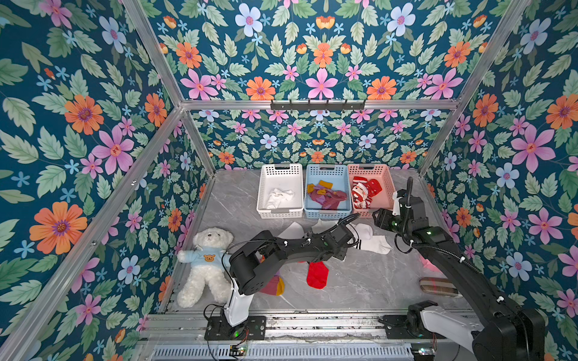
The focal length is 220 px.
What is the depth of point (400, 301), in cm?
81.2
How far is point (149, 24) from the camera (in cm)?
73.9
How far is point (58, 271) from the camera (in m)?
0.490
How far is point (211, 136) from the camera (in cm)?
109.3
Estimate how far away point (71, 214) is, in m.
0.534
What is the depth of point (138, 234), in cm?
75.2
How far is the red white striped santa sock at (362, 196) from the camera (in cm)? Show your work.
Edges: (362, 183), (362, 208)
Actual span ~ 12.1 cm
Span in the image = 208 - 183 = 25 px
Depth = focal length * actual span / span in the image = 220 * 12.1 / 25 = 106.5 cm
